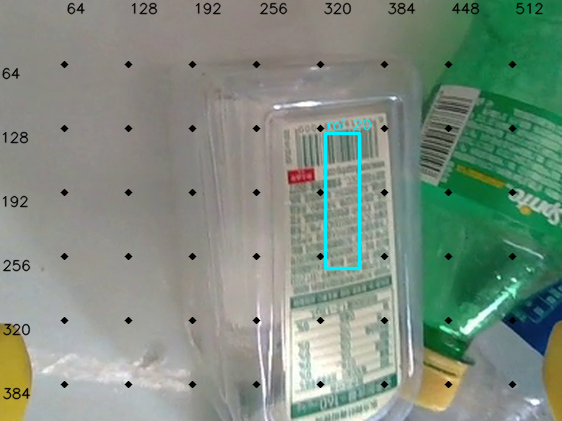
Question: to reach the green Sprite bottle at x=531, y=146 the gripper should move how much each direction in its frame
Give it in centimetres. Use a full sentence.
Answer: Getting the fingertips onto the green Sprite bottle at x=531, y=146 requires moving 6.8 centimetres to the right, 0.5 centimetres up and 6.9 centimetres forward.

